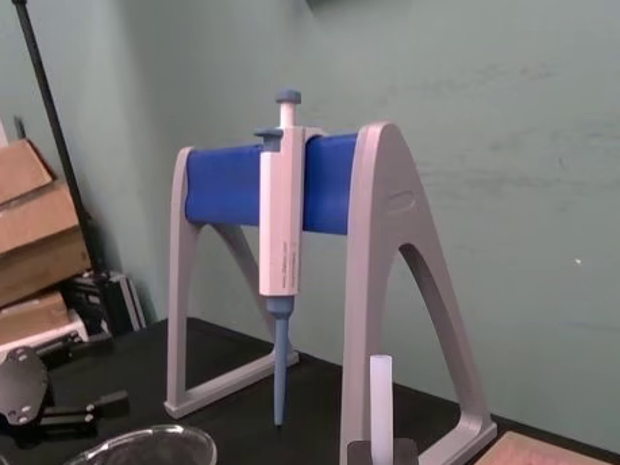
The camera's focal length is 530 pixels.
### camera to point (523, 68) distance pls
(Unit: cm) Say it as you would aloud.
Sixty-four centimetres

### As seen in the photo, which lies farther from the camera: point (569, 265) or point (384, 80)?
Point (384, 80)

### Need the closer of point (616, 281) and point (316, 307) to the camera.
Point (616, 281)

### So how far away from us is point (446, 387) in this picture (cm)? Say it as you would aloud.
Eighty-four centimetres

